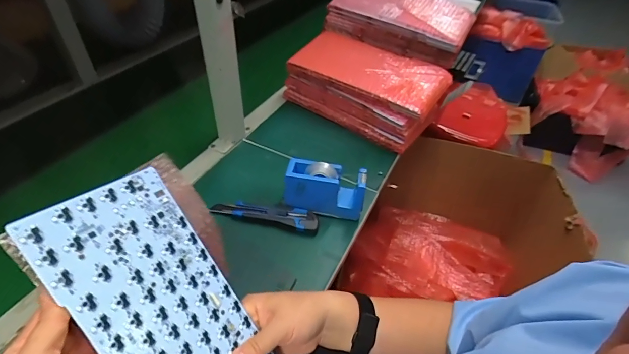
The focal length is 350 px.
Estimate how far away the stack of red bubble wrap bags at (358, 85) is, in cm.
78.2
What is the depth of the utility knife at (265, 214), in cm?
57.1
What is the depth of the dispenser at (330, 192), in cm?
56.8
